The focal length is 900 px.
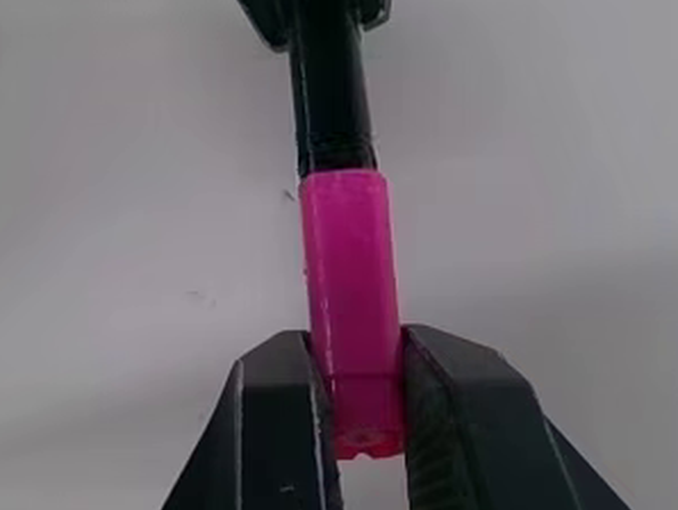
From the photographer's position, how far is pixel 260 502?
0.214 feet

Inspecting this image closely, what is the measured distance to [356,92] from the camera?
0.360ft

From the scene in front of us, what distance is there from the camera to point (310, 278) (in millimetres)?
102

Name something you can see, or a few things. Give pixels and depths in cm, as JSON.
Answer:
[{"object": "small bright pink cap", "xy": [344, 285], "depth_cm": 10.0}, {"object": "marker", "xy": [326, 114], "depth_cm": 10.8}]

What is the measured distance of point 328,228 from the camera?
0.334ft

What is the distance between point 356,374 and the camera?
0.096 metres

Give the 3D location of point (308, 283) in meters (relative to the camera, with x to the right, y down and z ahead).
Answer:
(-0.004, 0.003, 0.102)

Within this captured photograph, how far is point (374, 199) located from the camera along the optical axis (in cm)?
10.3

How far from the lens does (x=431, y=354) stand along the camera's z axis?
0.288ft

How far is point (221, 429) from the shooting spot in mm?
74
